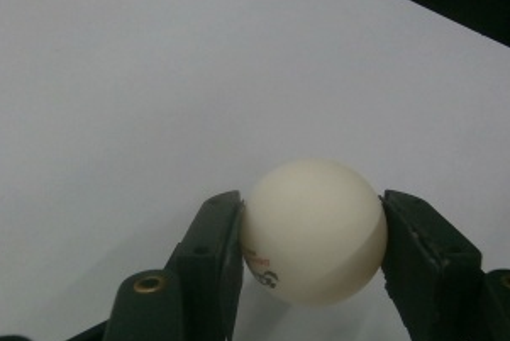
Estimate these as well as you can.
The white ping-pong ball at (312, 229): how wide?
Just about 1.3 inches.
distance from camera to the white ping-pong ball at (312, 229)?
The depth is 2.8 inches.
